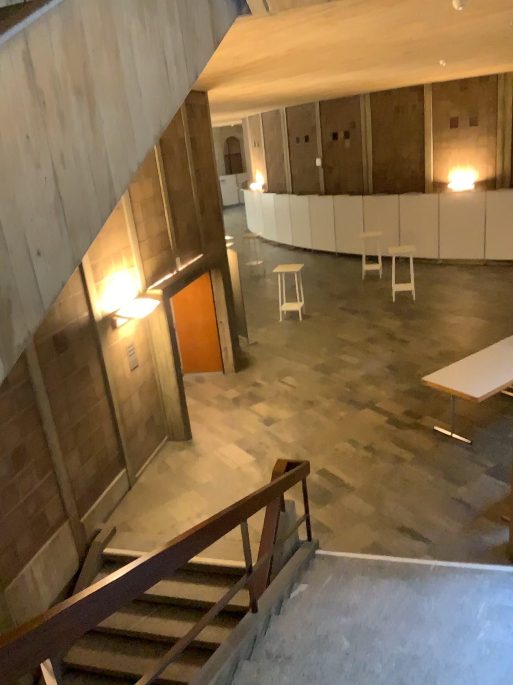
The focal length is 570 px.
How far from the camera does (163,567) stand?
236 cm

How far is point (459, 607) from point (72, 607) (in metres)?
3.14

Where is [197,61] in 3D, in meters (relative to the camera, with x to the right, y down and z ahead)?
(-0.35, -1.65, 3.45)

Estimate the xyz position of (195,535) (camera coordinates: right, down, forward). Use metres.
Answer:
(-0.28, 0.94, 2.68)

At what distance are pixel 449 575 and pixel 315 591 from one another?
1.04m

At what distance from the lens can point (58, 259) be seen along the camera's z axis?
207cm

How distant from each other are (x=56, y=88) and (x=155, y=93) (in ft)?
2.78

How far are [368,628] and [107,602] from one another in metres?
2.38

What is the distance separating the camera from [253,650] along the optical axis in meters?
3.35

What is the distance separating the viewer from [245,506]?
10.5 feet

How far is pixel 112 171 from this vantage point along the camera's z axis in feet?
8.00

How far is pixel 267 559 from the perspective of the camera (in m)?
4.12

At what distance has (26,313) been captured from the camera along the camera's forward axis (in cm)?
188

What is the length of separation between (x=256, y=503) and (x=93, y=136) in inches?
84.1

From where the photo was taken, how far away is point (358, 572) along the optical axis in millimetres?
4543

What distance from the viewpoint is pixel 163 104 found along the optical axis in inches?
114

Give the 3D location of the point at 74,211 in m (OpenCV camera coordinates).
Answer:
(-0.68, -0.46, 2.15)
